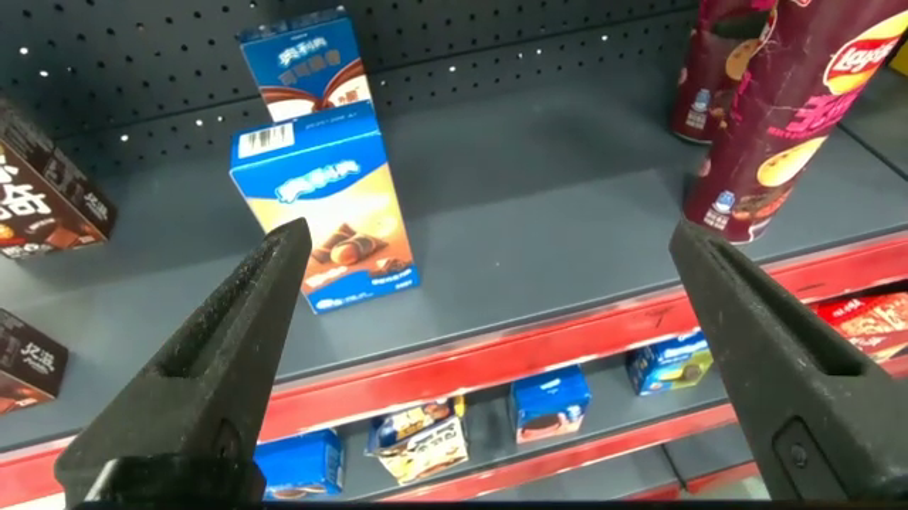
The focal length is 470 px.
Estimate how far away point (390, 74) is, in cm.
48.4
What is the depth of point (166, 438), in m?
0.067
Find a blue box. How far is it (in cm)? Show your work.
Pixel: (301, 51)
Edges: (254, 77), (358, 51)
Span in pixels = sqrt((358 - 254)^2 + (77 - 51)^2) = 107 px
Actual span ≈ 8.3 cm
Distance from the camera = focal length * actual span / span in pixels = 470 * 8.3 / 107 = 36.5 cm
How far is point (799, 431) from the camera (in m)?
0.079
